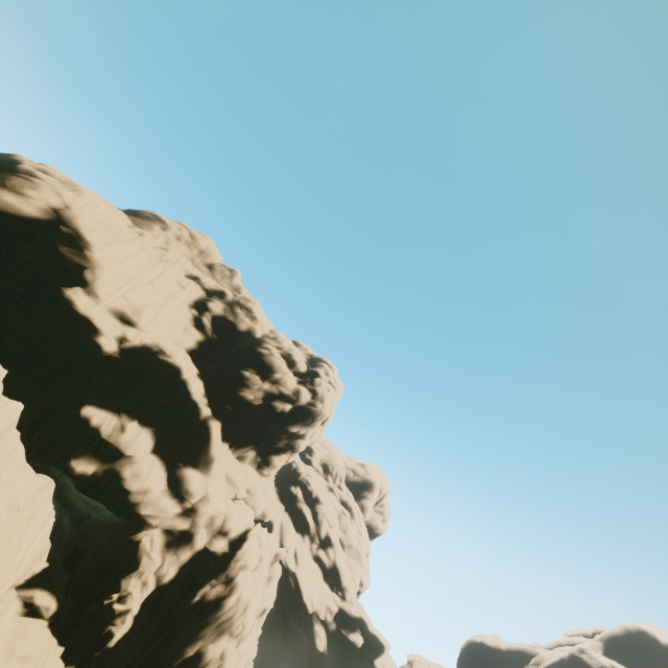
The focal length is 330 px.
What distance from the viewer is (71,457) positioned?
21.0 m

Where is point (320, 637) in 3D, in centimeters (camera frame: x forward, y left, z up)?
(3781, 148, -3433)

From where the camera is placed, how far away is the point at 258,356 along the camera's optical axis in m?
35.9

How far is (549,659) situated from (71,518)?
3850 inches

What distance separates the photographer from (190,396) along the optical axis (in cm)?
2759

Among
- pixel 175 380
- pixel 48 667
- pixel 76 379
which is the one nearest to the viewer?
pixel 48 667

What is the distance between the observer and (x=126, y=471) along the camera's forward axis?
2220 centimetres

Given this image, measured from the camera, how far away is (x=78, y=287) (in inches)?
940

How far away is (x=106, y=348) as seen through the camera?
24.8 meters

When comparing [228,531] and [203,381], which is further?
[203,381]

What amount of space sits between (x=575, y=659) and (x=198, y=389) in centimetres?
9034

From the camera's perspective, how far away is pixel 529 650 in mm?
77875

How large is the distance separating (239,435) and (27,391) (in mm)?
15669

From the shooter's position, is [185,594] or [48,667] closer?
[48,667]

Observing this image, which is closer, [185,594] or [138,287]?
[185,594]

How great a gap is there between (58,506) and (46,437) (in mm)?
4356

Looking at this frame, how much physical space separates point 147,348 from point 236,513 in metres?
14.9

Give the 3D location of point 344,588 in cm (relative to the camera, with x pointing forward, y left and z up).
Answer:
(4434, -146, -3374)

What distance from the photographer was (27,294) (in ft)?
72.4

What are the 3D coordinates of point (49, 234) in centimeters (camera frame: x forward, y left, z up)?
(2361, 2010, 705)

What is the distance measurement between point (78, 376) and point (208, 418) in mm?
9663

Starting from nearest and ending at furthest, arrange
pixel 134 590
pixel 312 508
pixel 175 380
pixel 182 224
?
pixel 134 590 < pixel 175 380 < pixel 182 224 < pixel 312 508

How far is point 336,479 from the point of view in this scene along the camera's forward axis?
64.0 meters
